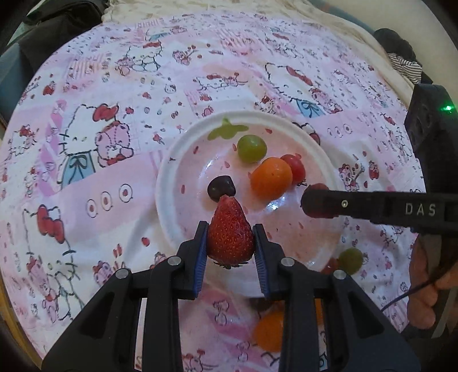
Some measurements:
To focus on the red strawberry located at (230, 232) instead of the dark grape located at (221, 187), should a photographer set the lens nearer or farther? nearer
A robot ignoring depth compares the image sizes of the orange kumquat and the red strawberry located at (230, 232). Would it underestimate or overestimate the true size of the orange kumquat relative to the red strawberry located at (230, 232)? underestimate
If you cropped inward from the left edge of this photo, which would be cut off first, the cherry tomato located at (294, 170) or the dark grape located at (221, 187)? the dark grape
